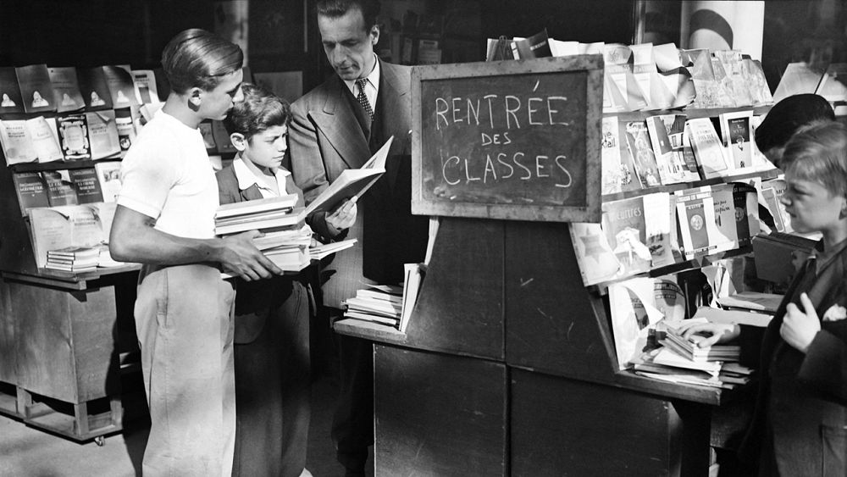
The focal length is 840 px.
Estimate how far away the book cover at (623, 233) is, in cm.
272.9
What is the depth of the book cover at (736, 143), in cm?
348.4
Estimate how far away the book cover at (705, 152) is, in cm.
328.7
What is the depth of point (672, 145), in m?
3.109
